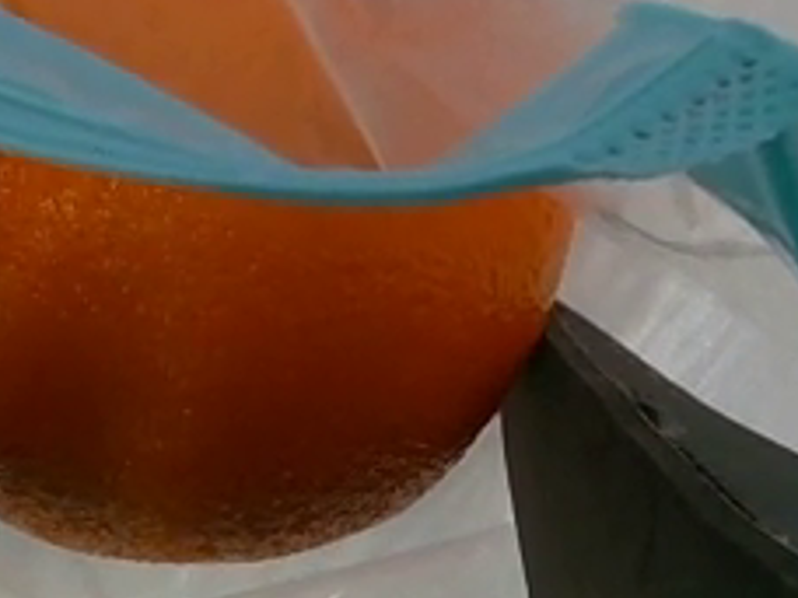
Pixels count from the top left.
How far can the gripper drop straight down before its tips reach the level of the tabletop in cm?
3.7
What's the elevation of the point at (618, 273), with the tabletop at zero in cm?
0.0
